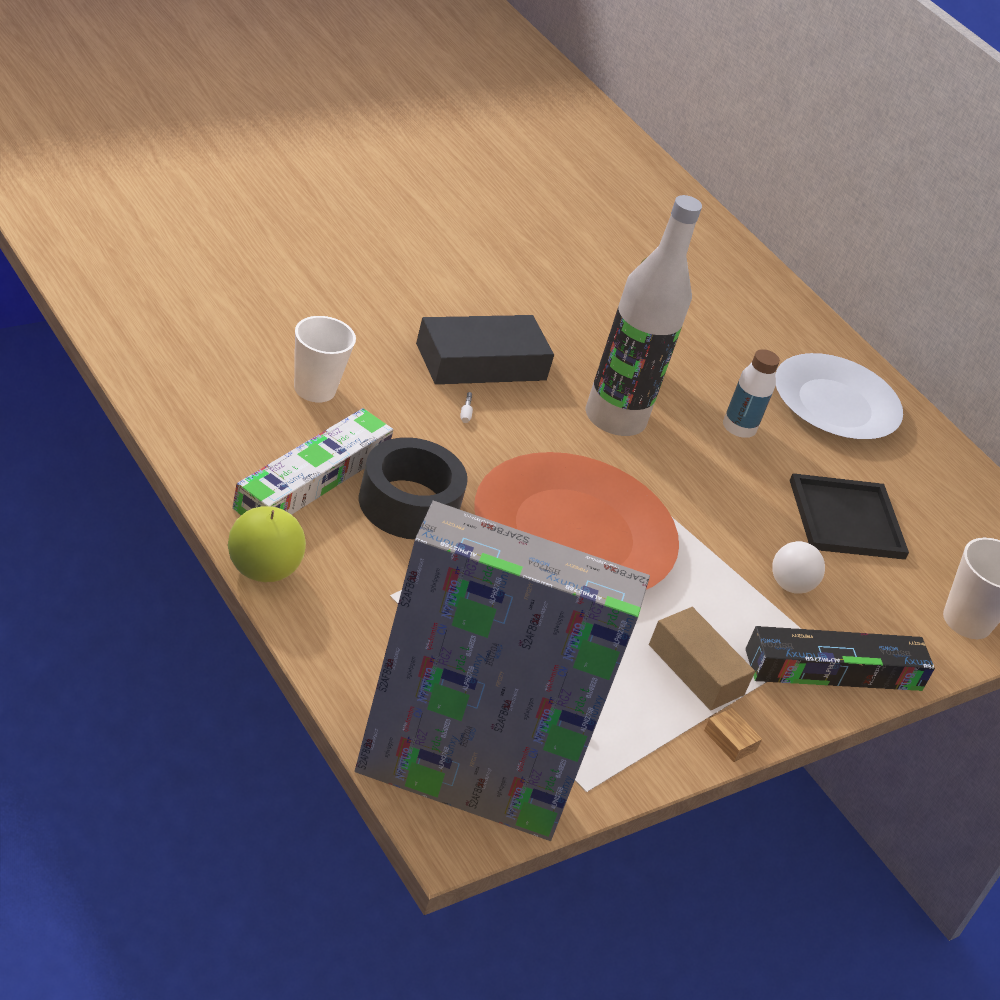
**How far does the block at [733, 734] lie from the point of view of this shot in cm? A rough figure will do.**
175 cm

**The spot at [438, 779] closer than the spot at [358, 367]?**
yep

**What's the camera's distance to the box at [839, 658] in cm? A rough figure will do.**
184 cm

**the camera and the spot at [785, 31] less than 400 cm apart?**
yep

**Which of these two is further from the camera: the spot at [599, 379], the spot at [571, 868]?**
the spot at [571, 868]

